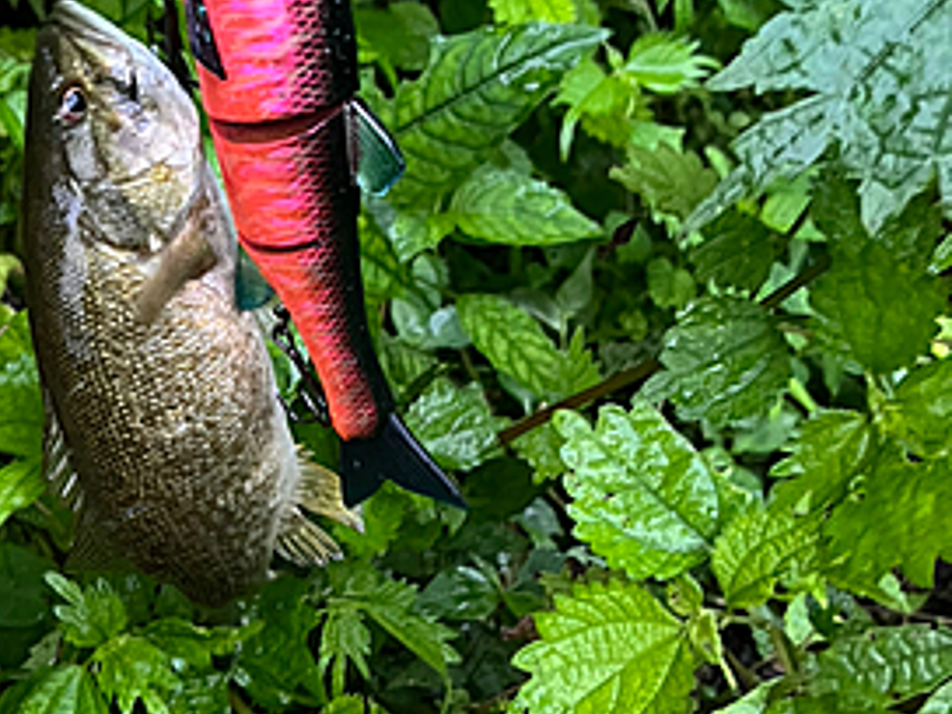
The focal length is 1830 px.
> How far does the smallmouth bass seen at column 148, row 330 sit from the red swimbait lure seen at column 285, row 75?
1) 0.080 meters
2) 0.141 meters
1)
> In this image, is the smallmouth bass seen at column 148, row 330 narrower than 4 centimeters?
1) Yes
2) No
2)
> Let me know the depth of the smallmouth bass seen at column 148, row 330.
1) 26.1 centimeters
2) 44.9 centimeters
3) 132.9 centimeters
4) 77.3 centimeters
2)
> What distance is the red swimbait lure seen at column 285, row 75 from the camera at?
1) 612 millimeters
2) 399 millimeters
2)
